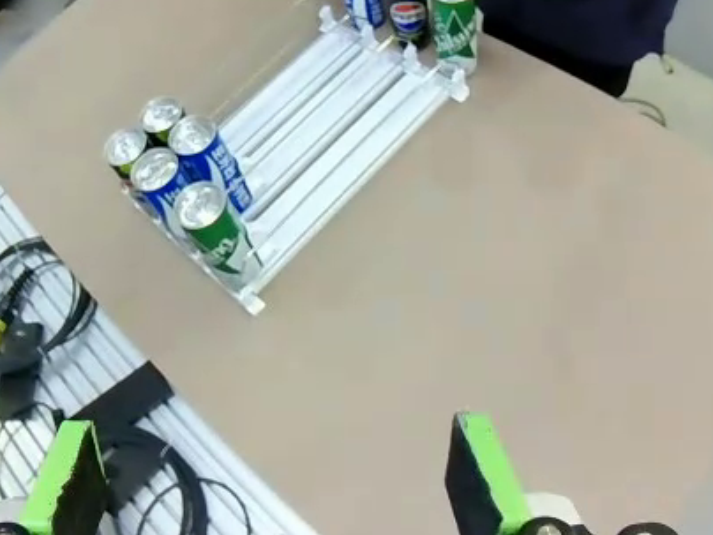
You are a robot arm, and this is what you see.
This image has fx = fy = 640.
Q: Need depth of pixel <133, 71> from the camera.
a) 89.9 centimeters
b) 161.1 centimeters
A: a) 89.9 centimeters
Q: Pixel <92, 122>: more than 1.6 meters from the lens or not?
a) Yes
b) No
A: b) No
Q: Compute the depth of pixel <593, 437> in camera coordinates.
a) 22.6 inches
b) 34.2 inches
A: a) 22.6 inches
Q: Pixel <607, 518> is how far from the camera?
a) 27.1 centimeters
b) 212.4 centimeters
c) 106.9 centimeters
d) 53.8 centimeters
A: d) 53.8 centimeters
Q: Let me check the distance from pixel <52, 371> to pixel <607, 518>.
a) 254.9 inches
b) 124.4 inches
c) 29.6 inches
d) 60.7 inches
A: c) 29.6 inches
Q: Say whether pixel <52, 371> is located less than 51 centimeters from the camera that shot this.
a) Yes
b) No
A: b) No
